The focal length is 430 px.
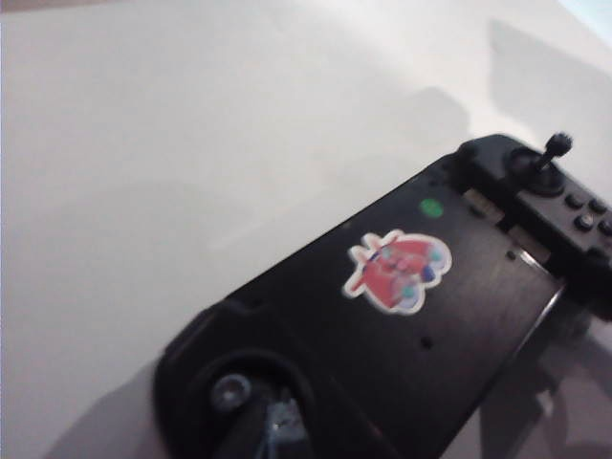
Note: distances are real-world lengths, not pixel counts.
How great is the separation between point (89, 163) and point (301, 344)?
0.116 m

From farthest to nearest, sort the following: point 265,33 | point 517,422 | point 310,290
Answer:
1. point 265,33
2. point 517,422
3. point 310,290

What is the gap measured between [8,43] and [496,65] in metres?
0.309

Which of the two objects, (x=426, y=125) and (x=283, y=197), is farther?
(x=426, y=125)

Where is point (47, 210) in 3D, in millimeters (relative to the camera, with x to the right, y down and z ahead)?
(-100, -7, 163)

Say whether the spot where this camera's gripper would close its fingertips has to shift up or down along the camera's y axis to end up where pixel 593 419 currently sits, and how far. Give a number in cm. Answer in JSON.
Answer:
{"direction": "down", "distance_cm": 4.8}

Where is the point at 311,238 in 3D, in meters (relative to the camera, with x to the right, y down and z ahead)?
(-0.001, 0.004, 0.196)

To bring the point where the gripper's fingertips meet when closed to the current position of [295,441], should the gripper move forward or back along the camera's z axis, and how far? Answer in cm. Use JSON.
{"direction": "back", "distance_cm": 1.7}

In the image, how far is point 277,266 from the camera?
0.503 ft

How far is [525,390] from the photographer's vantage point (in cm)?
19.3

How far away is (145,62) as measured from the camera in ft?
0.709

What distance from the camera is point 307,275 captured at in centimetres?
15.3

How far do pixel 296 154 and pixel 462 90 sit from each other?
0.147 metres

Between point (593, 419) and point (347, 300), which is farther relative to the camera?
point (593, 419)

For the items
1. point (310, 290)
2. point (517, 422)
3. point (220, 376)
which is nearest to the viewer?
point (220, 376)

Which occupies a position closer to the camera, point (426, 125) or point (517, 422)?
point (517, 422)

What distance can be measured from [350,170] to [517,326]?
0.351ft

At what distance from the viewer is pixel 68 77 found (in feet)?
0.644

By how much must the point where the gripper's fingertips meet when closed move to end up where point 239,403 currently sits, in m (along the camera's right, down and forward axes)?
(-0.010, 0.007, 0.018)

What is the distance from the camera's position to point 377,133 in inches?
9.73

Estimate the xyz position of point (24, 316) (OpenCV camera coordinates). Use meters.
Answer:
(-0.095, 0.028, 0.144)

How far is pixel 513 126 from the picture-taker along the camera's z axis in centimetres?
29.5

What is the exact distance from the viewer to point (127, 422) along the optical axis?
139 millimetres

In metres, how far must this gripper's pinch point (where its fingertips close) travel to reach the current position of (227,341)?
0.034

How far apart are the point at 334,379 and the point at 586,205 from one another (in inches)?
5.96

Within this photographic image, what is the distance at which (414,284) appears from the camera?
6.50 inches

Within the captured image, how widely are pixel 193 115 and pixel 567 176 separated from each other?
184 mm
